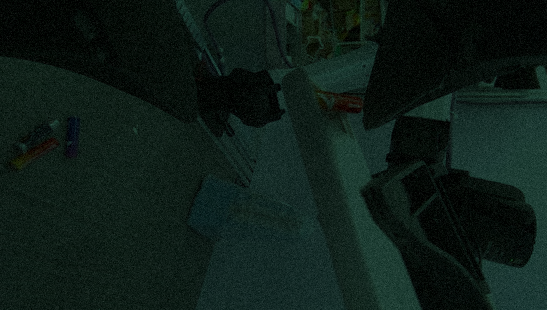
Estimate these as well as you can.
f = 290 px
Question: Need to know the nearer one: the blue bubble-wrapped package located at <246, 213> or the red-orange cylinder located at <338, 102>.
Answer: the red-orange cylinder

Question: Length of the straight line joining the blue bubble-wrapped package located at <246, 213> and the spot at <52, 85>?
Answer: 0.34 m

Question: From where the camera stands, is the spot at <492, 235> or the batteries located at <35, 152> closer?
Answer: the spot at <492, 235>

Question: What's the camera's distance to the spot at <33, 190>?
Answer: 0.28 m

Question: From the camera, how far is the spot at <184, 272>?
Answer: 0.52 m

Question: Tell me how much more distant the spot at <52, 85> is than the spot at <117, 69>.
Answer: 0.21 m

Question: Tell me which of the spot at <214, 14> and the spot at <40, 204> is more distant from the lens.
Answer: the spot at <214, 14>

